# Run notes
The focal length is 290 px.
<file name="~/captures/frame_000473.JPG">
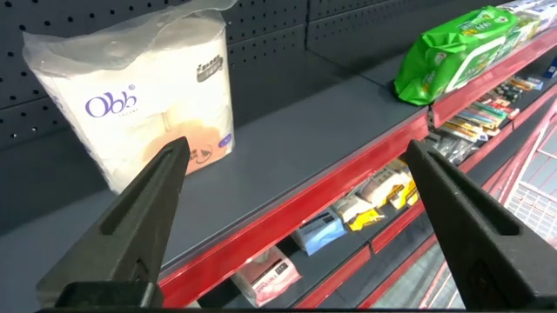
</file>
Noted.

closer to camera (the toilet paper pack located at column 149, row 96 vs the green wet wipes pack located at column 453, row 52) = The toilet paper pack
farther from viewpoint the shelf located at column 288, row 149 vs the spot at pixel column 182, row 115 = The shelf located at column 288, row 149
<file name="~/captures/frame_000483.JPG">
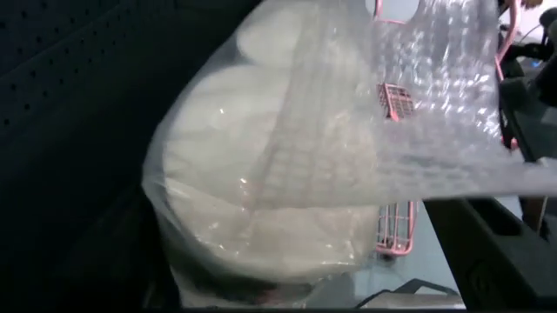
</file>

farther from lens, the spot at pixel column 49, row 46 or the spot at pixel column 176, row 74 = The spot at pixel column 176, row 74
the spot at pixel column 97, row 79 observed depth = 353 millimetres
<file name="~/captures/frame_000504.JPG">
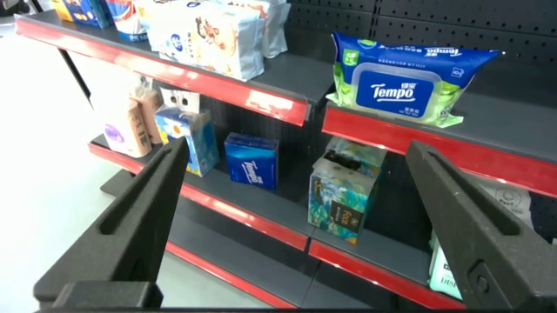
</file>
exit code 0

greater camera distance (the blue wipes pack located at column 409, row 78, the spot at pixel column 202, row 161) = The spot at pixel column 202, row 161
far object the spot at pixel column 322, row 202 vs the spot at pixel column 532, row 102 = The spot at pixel column 322, row 202
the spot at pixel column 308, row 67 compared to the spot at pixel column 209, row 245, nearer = The spot at pixel column 308, row 67
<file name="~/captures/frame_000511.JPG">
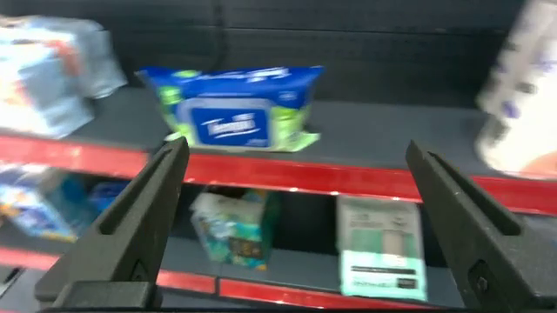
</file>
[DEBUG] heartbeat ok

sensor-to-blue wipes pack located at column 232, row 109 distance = 332 millimetres
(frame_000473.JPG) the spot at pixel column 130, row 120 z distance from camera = 270 millimetres
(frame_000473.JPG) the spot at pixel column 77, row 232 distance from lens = 312 millimetres
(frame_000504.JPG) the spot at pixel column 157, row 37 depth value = 589 millimetres
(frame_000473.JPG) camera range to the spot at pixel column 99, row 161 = 292 millimetres
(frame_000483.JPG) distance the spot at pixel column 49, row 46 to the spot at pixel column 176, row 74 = 130 millimetres
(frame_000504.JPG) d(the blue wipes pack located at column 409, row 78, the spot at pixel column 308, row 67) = 223 millimetres
